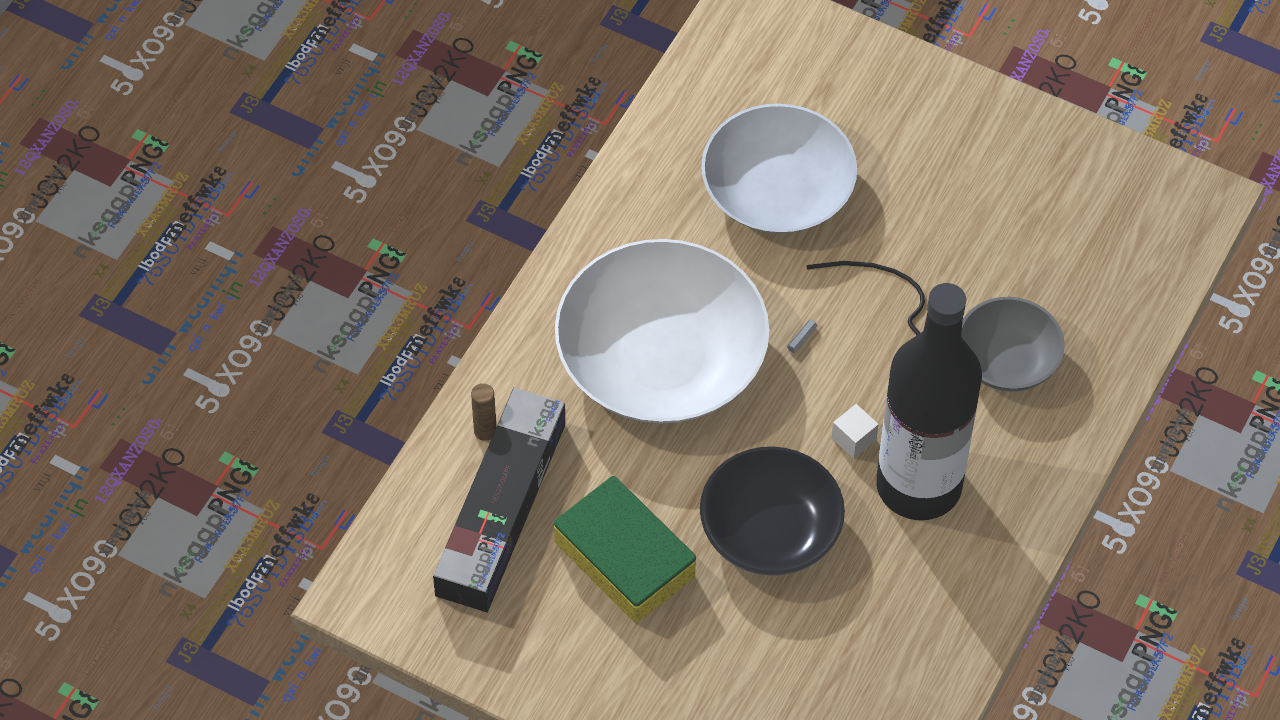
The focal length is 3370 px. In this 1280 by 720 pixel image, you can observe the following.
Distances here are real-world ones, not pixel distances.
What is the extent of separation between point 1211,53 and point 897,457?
59.36 inches

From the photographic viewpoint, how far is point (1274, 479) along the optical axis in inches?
153.26

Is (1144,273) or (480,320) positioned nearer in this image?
(1144,273)

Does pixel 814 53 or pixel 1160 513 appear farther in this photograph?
pixel 1160 513

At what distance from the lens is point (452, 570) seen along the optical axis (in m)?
2.864

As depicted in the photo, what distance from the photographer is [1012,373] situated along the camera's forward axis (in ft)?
9.870

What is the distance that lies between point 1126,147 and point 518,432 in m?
0.651

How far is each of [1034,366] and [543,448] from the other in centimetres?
45.0

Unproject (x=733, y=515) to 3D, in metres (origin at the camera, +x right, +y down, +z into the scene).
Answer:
(0.081, 0.135, 2.932)

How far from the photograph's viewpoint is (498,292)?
4.022m

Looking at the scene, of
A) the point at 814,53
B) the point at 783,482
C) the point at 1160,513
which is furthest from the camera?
the point at 1160,513

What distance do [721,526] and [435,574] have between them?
0.834ft

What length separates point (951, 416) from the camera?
9.140 feet

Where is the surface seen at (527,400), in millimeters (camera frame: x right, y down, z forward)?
(-98, 35, 2951)

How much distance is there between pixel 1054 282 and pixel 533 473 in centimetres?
52.0

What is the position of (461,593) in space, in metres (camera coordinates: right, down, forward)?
(-0.152, 0.199, 2.872)

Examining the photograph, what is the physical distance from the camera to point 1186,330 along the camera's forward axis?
3.037m

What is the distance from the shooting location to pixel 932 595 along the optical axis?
289.7cm

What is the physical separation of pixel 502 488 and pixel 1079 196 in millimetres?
621

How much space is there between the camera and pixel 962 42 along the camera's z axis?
4.216 metres

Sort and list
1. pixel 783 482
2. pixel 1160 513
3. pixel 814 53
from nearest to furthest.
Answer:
pixel 783 482 < pixel 814 53 < pixel 1160 513

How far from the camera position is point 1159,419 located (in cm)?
393.4
